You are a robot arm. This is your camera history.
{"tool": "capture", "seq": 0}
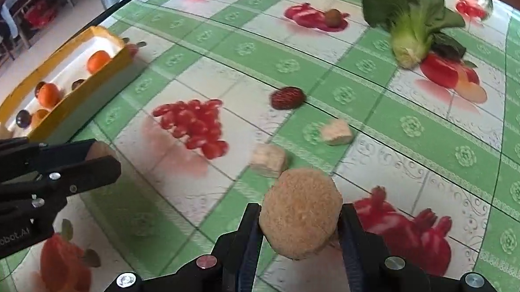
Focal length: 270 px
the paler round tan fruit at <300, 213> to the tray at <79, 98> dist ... 0.260 m
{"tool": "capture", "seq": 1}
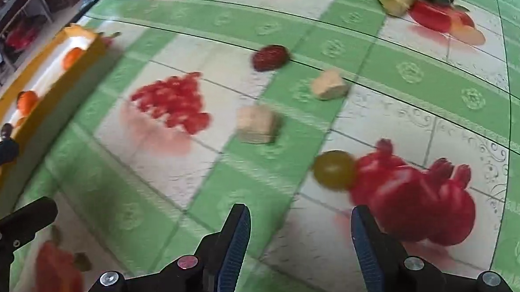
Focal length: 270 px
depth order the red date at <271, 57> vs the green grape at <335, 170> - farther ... the red date
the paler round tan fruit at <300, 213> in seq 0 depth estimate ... 0.103 m
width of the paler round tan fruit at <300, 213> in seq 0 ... 0.031 m
